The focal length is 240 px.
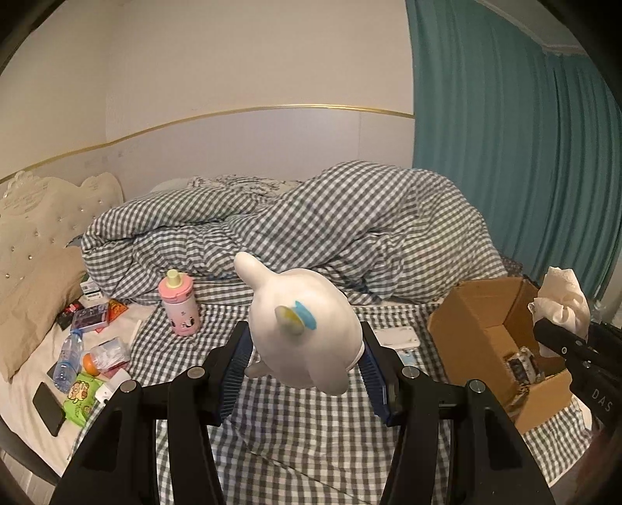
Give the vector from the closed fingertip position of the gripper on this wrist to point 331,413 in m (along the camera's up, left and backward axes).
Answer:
(-0.216, -0.049, -0.219)

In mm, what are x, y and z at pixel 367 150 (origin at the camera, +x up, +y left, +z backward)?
(655, -370, -1216)

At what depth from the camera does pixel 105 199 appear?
113.2cm

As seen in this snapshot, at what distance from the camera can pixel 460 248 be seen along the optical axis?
0.543 metres

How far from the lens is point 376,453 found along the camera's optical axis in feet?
0.909

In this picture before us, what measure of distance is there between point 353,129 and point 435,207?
0.836 metres

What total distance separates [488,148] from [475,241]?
1.284 meters

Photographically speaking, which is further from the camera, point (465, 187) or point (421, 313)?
point (465, 187)

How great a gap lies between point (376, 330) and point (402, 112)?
124.8cm

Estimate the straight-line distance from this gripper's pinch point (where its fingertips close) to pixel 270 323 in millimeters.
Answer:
48

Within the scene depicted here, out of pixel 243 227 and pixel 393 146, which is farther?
pixel 393 146

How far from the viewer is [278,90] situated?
1.058 metres

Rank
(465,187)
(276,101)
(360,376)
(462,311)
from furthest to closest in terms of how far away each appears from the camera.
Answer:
(465,187)
(276,101)
(360,376)
(462,311)

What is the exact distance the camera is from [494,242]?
156.7cm

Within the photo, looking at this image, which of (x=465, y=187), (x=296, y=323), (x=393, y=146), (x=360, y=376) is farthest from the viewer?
(x=465, y=187)

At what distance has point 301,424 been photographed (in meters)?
0.334

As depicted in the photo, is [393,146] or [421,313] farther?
[393,146]

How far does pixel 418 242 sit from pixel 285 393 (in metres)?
0.445

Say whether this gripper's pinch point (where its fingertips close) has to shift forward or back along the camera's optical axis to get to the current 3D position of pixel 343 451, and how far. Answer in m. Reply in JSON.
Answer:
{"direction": "forward", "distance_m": 0.156}

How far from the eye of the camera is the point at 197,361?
44.0 centimetres

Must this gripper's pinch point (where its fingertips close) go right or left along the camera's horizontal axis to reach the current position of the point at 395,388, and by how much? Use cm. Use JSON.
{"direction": "right", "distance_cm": 3.1}

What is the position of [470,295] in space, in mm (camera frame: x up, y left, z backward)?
(-62, -361, -420)

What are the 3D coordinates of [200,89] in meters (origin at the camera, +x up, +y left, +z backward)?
(1.041, 0.597, -1.030)

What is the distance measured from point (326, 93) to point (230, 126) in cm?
57.0

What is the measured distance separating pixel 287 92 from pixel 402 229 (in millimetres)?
1045

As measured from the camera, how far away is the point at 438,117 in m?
1.101

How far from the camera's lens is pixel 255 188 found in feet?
2.552
